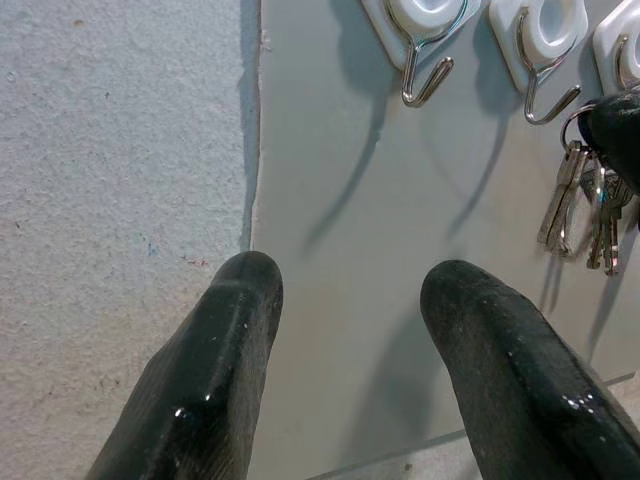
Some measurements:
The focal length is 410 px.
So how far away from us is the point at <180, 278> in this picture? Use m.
0.138 meters
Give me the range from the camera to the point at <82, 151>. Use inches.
4.5 inches
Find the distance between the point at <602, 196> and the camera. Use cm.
20.6 centimeters
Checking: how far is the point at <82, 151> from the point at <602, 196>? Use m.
0.230 meters
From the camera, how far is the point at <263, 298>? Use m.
0.080 meters
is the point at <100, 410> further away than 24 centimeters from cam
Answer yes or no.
No
